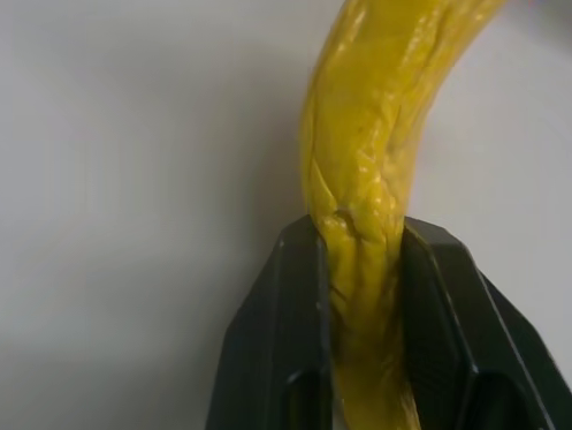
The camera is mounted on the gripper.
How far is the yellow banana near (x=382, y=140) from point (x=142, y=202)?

0.057 meters

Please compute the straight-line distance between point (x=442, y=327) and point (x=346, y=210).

0.024 meters

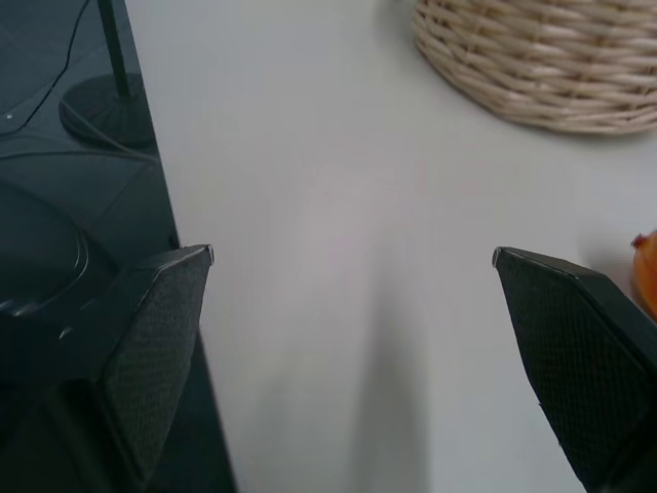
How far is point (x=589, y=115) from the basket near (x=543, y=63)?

0.041 meters

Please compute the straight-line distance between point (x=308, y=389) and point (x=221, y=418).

0.030 meters

